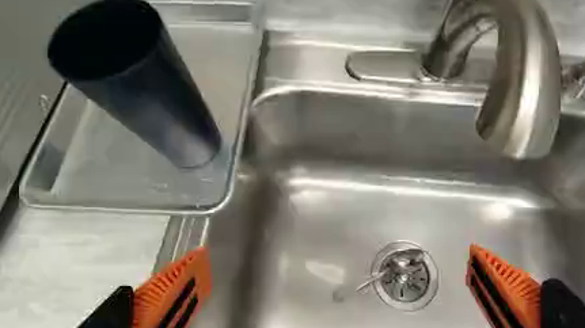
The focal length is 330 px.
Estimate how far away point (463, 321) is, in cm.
52.9
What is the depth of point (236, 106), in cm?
42.2
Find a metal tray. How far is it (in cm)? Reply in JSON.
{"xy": [88, 163], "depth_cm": 39.0}
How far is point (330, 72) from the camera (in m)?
0.459
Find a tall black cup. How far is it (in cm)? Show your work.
Pixel: (113, 50)
Opposite edges: (115, 117), (172, 45)
Span in pixels = √((172 - 115)² + (117 - 45)²) = 92 px
True span ≈ 7.9 cm
Distance = focal length × true span / span in pixels = 330 × 7.9 / 92 = 28.3 cm
